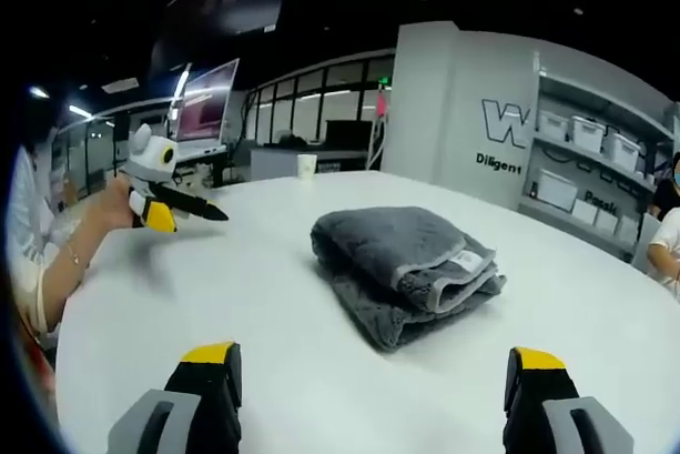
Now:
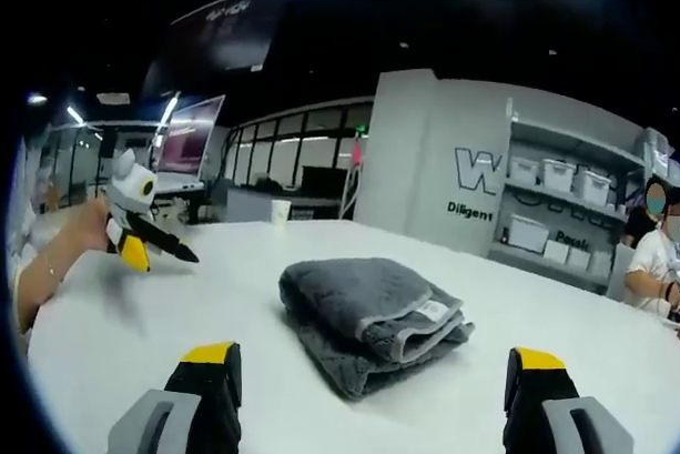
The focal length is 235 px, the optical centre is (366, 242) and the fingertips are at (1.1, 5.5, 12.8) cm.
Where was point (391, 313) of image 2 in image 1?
[426, 262]
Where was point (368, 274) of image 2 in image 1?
[403, 222]
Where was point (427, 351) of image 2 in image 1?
[461, 302]
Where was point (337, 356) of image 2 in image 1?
[372, 306]
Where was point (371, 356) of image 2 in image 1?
[407, 306]
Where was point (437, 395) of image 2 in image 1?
[471, 347]
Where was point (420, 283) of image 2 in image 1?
[454, 232]
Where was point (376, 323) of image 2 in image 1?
[412, 272]
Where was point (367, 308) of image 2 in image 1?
[402, 256]
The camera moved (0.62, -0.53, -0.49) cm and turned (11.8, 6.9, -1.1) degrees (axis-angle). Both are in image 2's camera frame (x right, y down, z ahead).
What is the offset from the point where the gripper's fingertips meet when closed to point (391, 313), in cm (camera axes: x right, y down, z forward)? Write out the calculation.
Same point in image 1: (426, 262)
Lens distortion: small
Without the rotation = (426, 262) rotated by (-11.8, -6.9, 1.1) degrees = (397, 312)
Shift in x = 397 - 391 = 6 px, too small to triangulate
Depth by eye ~ 21.6 cm
Right of the camera ~ 2.3 cm
Down from the camera ~ 6.8 cm
Offset = (right, down, depth) - fingertips = (2.3, 6.8, 21.6) - (1.1, 5.5, 12.8) = (1.2, 1.3, 8.8) cm
Is that point where the fingertips would close? no
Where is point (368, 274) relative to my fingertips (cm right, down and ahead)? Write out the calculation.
Same point in image 1: (403, 222)
Lens distortion: small
Without the rotation = (403, 222) rotated by (-11.8, -6.9, 1.1) degrees = (374, 271)
Shift in x = 374 - 368 = 6 px, too small to triangulate
Depth by eye ~ 28.1 cm
Right of the camera = (x - centre x) * depth / focal length = (368 - 366) * 28.1 / 235 = 0.2 cm
Down from the camera = (y - centre y) * depth / focal length = (274 - 242) * 28.1 / 235 = 3.8 cm
Offset = (right, down, depth) - fingertips = (0.2, 3.8, 28.1) - (1.1, 5.5, 12.8) = (-0.9, -1.7, 15.3) cm
Is that point where the fingertips would close? no
